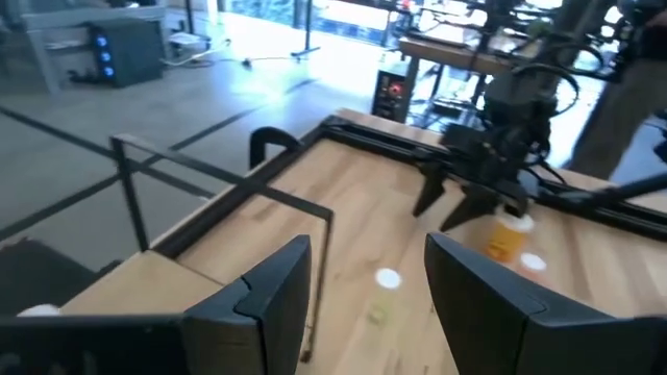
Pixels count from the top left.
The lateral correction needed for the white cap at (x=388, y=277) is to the right.
